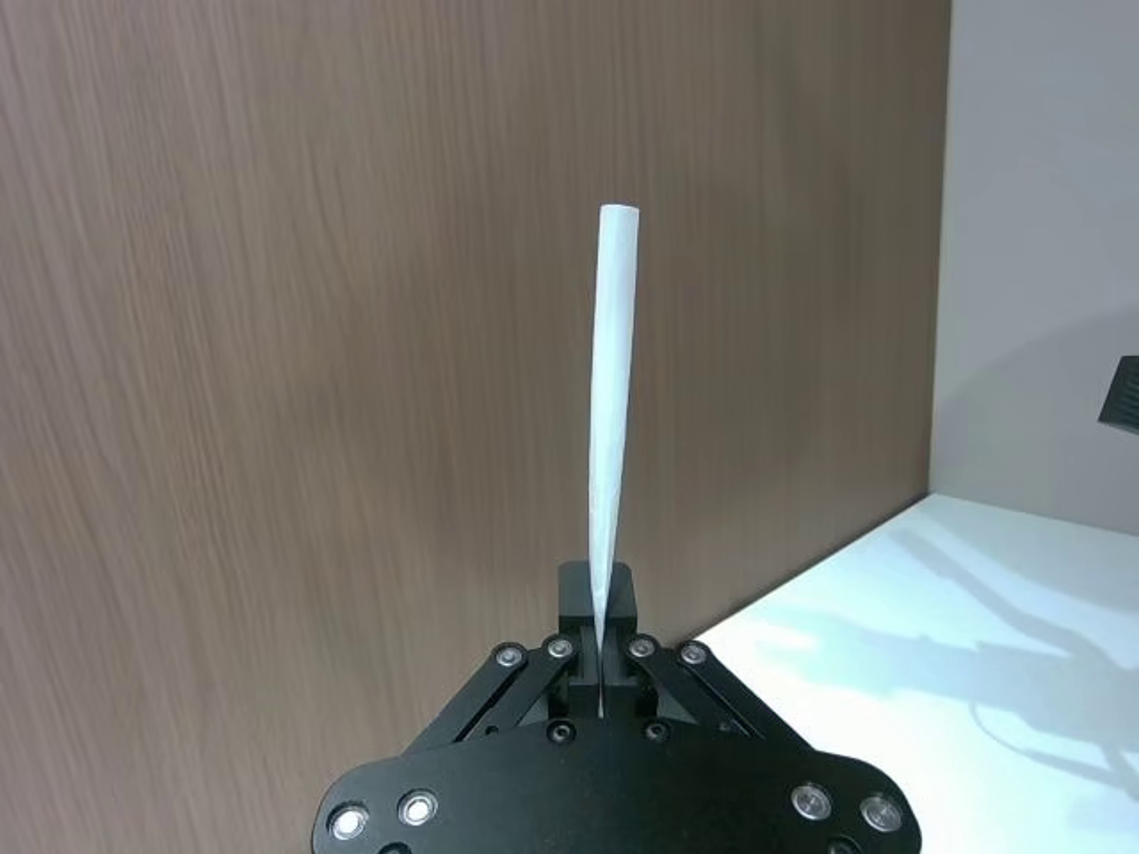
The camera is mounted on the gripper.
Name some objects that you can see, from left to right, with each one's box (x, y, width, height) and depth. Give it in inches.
black plastic part: [311, 562, 611, 292]; 4.5 in
black plastic part: [1098, 356, 41, 76]; 7.2 in

